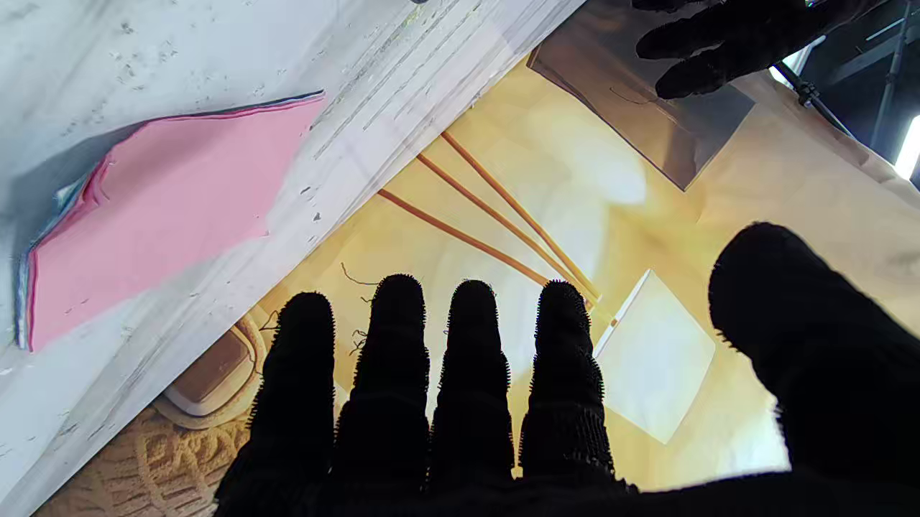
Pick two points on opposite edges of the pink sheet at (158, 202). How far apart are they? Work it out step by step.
Real size ≈ 15.8 cm
Edges: (32, 268), (310, 124)
Size in the image = √((310 - 32)² + (268 - 124)²) = 313 px
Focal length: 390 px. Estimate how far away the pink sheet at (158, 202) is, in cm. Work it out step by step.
Depth = focal length · real size / size in the image = 390 · 15.8 / 313 = 19.7 cm
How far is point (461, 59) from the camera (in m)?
0.431
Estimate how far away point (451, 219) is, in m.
0.594
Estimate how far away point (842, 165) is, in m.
0.857
